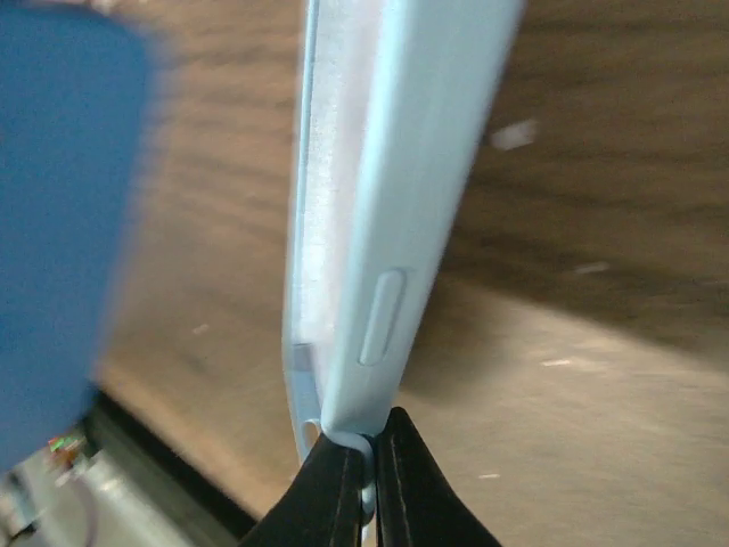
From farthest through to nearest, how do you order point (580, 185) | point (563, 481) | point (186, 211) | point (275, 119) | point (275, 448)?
point (275, 448) → point (186, 211) → point (275, 119) → point (563, 481) → point (580, 185)

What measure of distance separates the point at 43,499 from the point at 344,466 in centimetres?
93.1

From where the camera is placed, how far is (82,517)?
0.58 meters

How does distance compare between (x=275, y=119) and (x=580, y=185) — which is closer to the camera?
(x=580, y=185)

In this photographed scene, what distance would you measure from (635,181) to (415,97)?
7.2 cm

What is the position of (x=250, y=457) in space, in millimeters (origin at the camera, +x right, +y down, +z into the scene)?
(-60, 99, 237)

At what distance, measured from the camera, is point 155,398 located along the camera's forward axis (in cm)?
29.2

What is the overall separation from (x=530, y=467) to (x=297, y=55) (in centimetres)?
14.1

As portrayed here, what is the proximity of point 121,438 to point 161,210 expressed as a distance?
0.834ft

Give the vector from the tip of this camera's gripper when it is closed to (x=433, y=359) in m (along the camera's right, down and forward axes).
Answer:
(0.021, -0.008, 0.044)

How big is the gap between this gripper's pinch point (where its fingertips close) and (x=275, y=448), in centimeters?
14.0

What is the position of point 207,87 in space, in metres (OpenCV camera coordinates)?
(-0.057, -0.068, 0.162)

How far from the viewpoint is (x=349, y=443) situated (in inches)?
2.99

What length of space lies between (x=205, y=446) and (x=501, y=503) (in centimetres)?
19.2

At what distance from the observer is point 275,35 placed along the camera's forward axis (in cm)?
13.6

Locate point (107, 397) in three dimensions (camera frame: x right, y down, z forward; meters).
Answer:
(-0.206, 0.100, 0.356)

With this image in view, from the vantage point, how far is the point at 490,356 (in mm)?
126

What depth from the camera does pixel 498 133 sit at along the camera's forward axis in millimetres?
105

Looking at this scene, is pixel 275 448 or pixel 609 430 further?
pixel 275 448

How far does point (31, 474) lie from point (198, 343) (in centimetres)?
74.7

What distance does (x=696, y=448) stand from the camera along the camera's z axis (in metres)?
0.10

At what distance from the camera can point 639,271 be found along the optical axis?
9.6cm

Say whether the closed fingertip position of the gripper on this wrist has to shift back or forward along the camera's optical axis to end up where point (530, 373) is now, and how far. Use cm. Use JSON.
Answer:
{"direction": "forward", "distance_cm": 2.5}

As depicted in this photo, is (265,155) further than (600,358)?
Yes

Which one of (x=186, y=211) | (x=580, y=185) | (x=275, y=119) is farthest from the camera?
(x=186, y=211)

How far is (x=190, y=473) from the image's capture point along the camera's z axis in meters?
0.30

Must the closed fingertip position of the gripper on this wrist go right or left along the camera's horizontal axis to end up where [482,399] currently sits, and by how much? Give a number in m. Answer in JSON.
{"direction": "right", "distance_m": 0.034}
